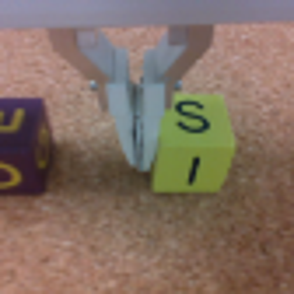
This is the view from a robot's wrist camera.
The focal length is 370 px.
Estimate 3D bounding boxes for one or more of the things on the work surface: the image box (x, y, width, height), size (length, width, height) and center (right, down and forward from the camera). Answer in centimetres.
1. yellow-green letter cube: [150, 94, 84, 98], [3.4, 3.1, 4.0], [1.9, 0.1, 17.4] cm

